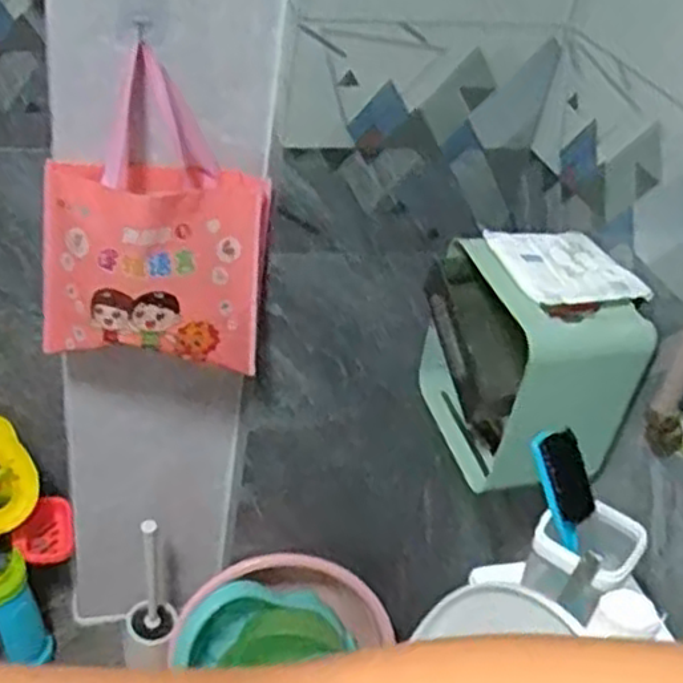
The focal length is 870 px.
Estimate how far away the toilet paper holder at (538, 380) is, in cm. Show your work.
Edge pixels: (481, 236), (481, 493)
Real span ~ 27.5 cm
Span in pixels = 493 - 236 = 257 px
Distance from the camera = focal length * real span / span in pixels = 870 * 27.5 / 257 = 93.1 cm
